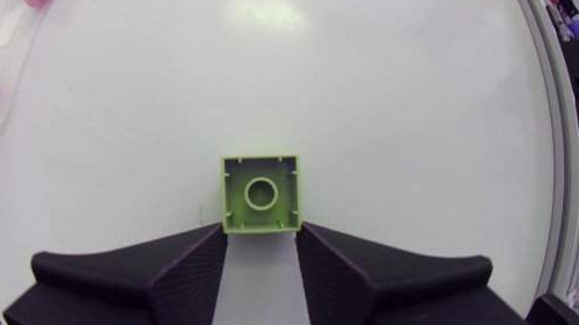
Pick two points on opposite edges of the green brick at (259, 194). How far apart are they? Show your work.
True span ≈ 3.1 cm
Edges: (222, 194), (298, 194)
Apparent span = 298 − 222 = 76 px
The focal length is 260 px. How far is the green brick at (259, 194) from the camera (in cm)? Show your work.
Distance = focal length × true span / apparent span = 260 × 3.1 / 76 = 10.6 cm
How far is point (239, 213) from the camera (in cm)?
10.8
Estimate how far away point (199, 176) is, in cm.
12.5
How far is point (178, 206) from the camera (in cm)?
12.3
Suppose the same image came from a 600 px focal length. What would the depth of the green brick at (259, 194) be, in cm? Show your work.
Distance = focal length × true span / apparent span = 600 × 3.1 / 76 = 24.5 cm
